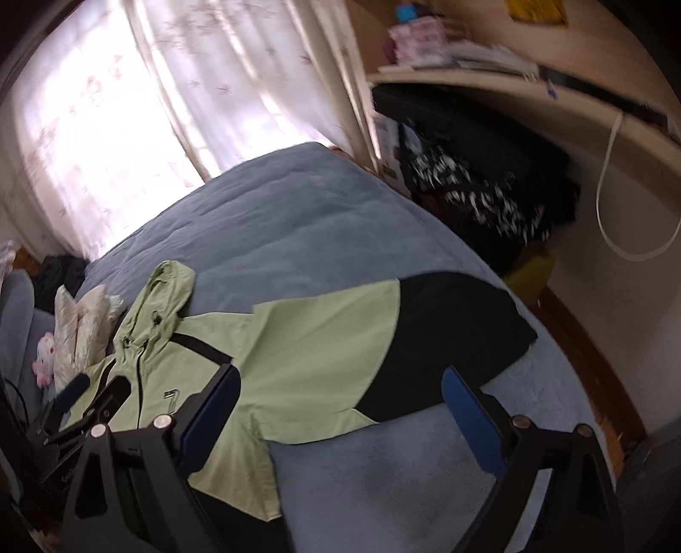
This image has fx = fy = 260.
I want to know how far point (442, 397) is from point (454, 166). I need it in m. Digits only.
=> 0.681
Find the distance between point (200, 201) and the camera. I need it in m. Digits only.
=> 0.910
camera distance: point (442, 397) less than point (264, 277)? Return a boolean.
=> true
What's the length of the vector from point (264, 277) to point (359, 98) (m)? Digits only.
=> 1.005
